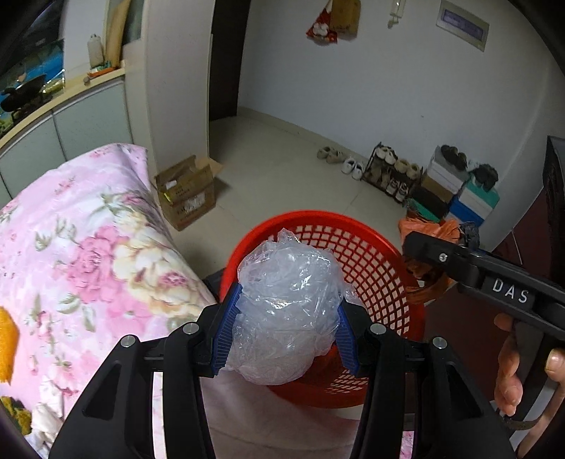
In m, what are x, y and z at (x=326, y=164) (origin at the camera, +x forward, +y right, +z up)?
(1.639, 0.352, 0.556)

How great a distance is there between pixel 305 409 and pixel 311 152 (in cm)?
182.3

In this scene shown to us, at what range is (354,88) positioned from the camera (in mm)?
1366

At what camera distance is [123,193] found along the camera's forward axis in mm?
205

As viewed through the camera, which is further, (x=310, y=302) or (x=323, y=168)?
(x=323, y=168)

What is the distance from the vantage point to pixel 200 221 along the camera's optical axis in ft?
3.54

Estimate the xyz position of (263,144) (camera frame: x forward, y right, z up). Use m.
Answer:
(1.694, -0.151, 0.742)

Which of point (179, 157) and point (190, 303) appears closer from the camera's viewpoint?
point (190, 303)

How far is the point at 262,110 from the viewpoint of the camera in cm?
199.9

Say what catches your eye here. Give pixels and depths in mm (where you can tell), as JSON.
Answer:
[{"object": "brown cardboard box", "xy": [186, 194], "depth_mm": 923}, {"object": "red basket", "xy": [374, 268], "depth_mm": 256}, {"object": "blanket", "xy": [88, 246]}]

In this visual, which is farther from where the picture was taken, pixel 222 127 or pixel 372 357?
pixel 222 127

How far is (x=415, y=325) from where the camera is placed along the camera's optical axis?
18.1 centimetres

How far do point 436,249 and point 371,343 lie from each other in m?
0.08

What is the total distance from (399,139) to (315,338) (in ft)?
5.83

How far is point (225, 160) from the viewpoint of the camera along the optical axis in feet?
4.81

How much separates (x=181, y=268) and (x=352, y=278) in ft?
0.73

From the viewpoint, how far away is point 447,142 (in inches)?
45.69

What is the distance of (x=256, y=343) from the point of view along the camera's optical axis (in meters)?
0.10
